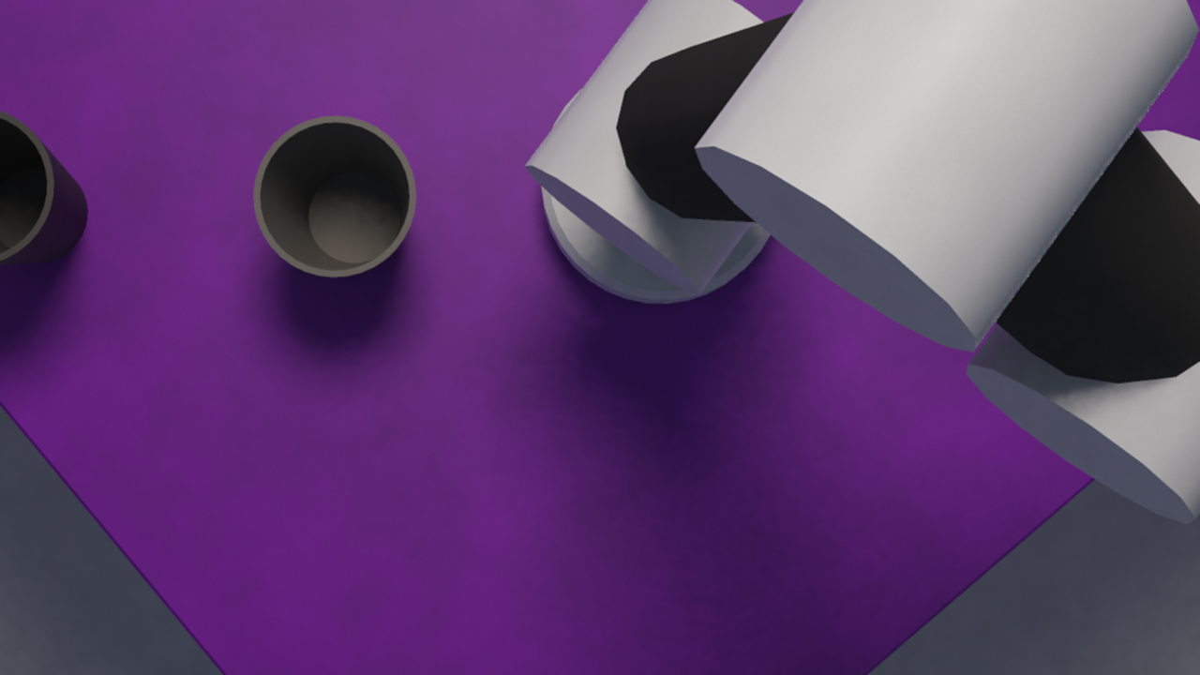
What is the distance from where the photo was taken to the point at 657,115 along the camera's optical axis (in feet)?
2.213

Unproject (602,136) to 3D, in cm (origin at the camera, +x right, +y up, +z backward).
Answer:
(0.1, 8.1, -74.7)

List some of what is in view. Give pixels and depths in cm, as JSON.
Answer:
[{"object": "cup", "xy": [335, 196], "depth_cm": 93.9}]

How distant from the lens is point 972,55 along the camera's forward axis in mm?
451

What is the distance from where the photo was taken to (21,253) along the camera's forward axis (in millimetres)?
844

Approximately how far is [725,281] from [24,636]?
1.146 meters

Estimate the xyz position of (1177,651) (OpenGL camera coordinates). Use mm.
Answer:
(578, -314, -1846)

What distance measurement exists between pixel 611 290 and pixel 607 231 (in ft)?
0.417

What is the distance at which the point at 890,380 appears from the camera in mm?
946

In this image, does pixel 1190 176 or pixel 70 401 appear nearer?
pixel 1190 176

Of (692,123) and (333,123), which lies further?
(333,123)

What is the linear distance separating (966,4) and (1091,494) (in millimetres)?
1475

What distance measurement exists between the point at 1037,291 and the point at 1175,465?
0.104 meters

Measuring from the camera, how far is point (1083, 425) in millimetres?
594

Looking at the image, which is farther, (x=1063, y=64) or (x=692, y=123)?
(x=692, y=123)

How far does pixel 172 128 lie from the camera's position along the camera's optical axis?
94.3cm

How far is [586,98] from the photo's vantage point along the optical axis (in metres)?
0.764

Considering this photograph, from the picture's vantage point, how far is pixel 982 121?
1.478 feet
